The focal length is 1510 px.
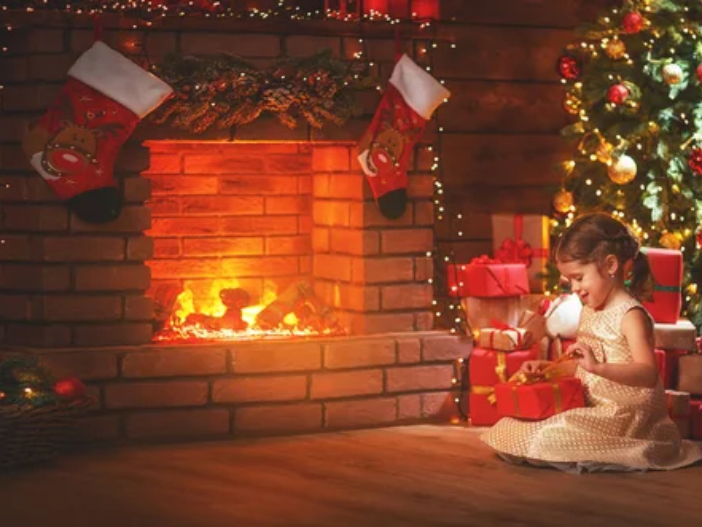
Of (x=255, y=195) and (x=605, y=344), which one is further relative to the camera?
(x=255, y=195)

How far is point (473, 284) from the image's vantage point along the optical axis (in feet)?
20.4

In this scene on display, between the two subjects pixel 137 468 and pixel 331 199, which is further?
pixel 331 199

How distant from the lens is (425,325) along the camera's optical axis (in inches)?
246

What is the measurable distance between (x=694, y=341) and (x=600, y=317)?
928mm

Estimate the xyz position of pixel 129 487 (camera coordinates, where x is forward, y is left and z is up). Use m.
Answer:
(4.89, 0.71, -0.72)

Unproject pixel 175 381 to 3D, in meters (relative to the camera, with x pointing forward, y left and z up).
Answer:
(5.75, 0.66, -0.45)

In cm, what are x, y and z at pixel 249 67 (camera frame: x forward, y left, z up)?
(568, 38, 74)

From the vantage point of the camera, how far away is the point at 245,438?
5832 millimetres

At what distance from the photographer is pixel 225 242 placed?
6376 millimetres

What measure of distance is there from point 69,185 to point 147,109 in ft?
1.33

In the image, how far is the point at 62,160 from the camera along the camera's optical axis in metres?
5.51

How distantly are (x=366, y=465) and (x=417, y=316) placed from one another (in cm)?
111

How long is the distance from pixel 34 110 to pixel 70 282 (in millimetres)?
652

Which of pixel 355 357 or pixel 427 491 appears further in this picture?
pixel 355 357

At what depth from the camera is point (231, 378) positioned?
5826 mm

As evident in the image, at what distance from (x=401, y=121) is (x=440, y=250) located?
0.78 metres

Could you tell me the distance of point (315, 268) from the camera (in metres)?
6.51

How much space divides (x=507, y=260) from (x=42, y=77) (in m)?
2.10

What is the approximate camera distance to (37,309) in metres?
5.68

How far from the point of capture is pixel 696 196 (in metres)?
6.51
